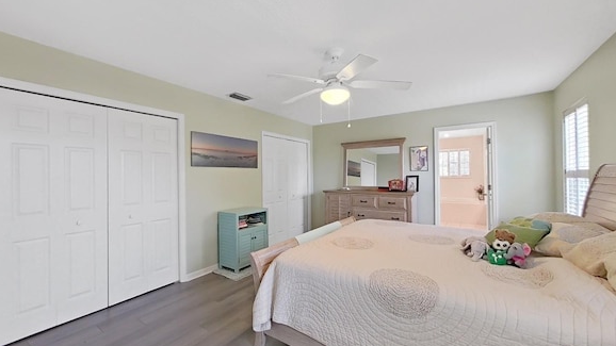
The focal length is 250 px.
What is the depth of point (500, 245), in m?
1.59
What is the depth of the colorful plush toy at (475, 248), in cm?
168.4
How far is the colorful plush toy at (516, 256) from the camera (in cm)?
152.1
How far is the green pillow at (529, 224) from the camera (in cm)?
182.0
